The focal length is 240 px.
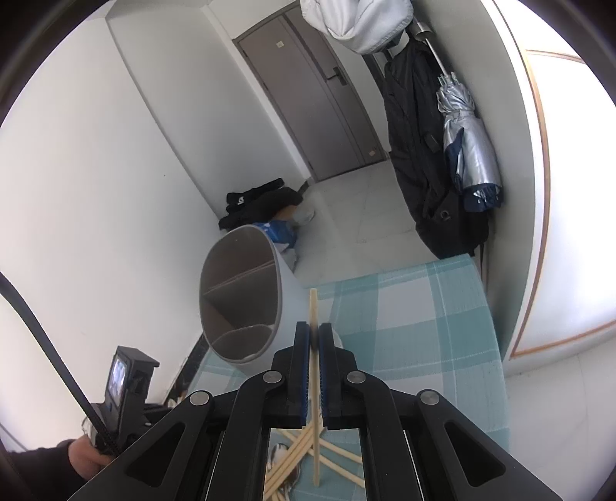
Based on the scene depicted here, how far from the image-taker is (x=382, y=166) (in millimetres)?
2077

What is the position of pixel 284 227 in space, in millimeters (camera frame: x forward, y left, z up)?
(1478, 192, 251)

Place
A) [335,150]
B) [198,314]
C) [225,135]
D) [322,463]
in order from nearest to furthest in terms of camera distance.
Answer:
[322,463] < [198,314] < [225,135] < [335,150]

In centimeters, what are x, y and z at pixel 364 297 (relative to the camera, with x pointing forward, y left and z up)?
(33.3, -7.1, -4.3)

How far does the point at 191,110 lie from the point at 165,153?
489mm

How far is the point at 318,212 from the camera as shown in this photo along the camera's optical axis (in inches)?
71.95

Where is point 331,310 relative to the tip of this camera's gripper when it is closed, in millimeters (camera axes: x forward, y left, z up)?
(216, -24, -27)

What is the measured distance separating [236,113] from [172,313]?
169.1 centimetres

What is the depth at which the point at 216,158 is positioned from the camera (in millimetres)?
1429

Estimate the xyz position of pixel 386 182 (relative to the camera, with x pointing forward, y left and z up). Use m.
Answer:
(1.734, -0.568, 0.674)

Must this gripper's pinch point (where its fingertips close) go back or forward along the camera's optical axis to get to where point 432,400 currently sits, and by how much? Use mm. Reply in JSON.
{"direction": "back", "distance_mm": 70}

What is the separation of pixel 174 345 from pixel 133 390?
1008mm

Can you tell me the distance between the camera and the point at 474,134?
0.807 feet

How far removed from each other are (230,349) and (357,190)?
185.8 cm

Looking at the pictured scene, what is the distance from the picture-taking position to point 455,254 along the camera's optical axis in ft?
1.453

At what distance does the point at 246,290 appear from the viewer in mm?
227

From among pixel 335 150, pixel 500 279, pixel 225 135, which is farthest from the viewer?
pixel 335 150

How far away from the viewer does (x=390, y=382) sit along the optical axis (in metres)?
0.216

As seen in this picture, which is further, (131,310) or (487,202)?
(131,310)

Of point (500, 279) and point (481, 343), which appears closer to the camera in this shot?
point (481, 343)

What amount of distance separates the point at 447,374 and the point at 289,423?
0.192 m

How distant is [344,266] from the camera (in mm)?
1143

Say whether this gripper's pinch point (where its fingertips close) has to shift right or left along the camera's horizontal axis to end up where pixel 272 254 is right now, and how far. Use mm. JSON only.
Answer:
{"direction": "left", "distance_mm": 39}

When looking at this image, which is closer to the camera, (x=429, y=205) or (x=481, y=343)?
(x=481, y=343)

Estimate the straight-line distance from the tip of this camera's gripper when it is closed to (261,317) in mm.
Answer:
129

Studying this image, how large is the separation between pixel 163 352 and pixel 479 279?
120.9 cm

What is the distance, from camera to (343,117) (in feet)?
6.588
